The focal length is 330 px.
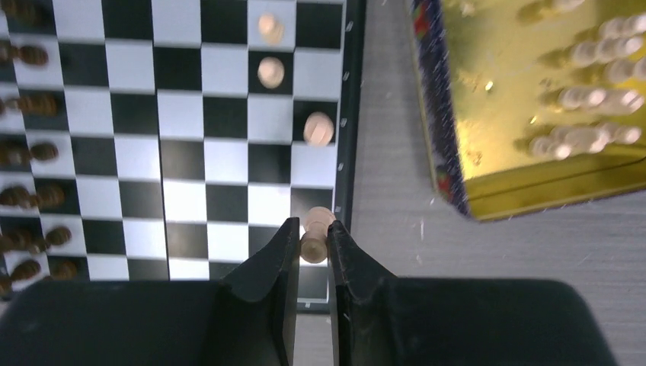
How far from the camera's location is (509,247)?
0.28 m

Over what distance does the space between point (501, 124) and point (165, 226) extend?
26.6cm

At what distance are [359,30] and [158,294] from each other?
224mm

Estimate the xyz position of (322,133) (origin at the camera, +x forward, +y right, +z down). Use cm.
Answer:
(22.7, 0.2, -3.7)

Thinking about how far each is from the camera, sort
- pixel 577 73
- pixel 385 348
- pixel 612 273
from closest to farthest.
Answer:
1. pixel 385 348
2. pixel 577 73
3. pixel 612 273

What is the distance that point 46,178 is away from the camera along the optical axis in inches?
9.49

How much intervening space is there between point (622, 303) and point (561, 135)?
0.18 metres

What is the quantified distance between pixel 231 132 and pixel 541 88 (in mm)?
228

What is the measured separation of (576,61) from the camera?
9.05 inches

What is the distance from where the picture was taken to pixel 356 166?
10.16 inches

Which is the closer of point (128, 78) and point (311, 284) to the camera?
point (128, 78)

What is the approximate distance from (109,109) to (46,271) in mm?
143

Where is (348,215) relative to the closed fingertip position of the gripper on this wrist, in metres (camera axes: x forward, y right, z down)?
(0.102, 0.025, 0.004)

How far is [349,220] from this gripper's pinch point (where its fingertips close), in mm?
107

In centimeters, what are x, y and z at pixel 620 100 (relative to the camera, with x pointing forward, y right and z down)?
(20.9, 19.3, -5.5)

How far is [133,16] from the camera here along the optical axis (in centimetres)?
21.6

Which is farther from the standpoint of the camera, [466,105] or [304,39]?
[466,105]

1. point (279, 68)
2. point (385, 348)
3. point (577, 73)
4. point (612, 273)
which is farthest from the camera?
point (612, 273)

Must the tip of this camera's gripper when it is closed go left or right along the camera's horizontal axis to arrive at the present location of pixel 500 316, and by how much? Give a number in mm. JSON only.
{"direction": "right", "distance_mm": 20}

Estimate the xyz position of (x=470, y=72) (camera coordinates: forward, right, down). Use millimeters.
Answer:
(237, 110, -83)

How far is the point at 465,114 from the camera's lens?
0.24 m

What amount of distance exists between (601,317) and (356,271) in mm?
332

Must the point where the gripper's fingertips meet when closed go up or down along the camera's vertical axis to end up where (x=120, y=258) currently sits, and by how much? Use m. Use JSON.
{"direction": "down", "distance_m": 0.039}

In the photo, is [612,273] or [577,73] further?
[612,273]

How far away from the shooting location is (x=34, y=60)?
0.703 ft

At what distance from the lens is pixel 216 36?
0.22 metres

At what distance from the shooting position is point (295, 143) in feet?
0.78
